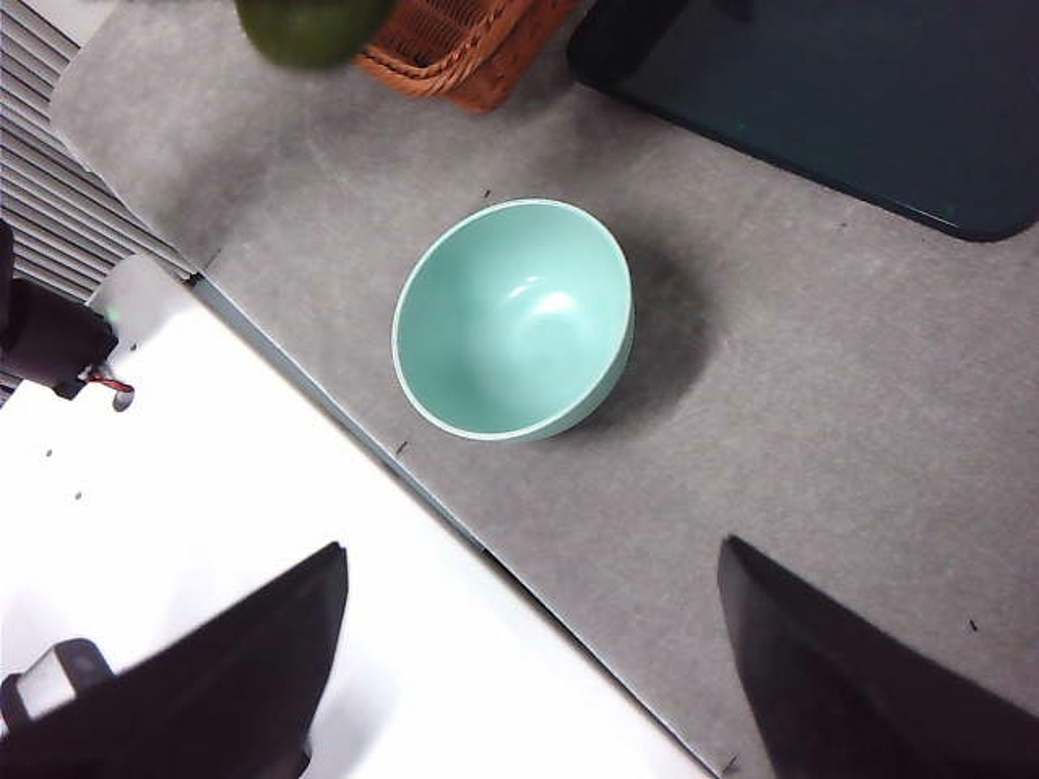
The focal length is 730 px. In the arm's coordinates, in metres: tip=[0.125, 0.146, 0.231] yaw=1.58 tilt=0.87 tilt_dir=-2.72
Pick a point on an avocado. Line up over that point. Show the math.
Avocado: at (309, 28)
Going straight down, the gripper lands at: (750, 647)
Error right in the picture: about -0.082 m
Error up in the picture: about 0.170 m
Picture right, in the arm's axes = (cos(yaw), sin(yaw)) = (cos(1.58), sin(1.58)) = (-0.009, 1.000)
Picture up, in the arm's axes = (-sin(yaw), cos(yaw)) = (-1.000, -0.009)
Move = error right * picture right + error up * picture up = -0.082 * (-0.009, 1.000) + 0.170 * (-1.000, -0.009) = (-0.169, -0.084) m
Target = tip + move = (0.125, 0.146) + (-0.169, -0.084) = (-0.044, 0.062) m
Distance to move = sqrt((-0.169)^2 + (-0.084)^2) = 0.189 m
Lined up before the move (within 0.02 m)? 0.189 >= 0.02, so no
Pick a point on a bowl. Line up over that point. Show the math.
Bowl: at (512, 317)
Going straight down, the gripper lands at: (750, 647)
Error right in the picture: about -0.102 m
Error up in the picture: about 0.166 m
Picture right, in the arm's axes = (cos(yaw), sin(yaw)) = (cos(1.58), sin(1.58)) = (-0.009, 1.000)
Picture up, in the arm's axes = (-sin(yaw), cos(yaw)) = (-1.000, -0.009)
Move = error right * picture right + error up * picture up = -0.102 * (-0.009, 1.000) + 0.166 * (-1.000, -0.009) = (-0.165, -0.103) m
Target = tip + move = (0.125, 0.146) + (-0.165, -0.103) = (-0.040, 0.043) m
Distance to move = sqrt((-0.165)^2 + (-0.103)^2) = 0.195 m
Lined up before the move (within 0.02 m)? 0.195 >= 0.02, so no
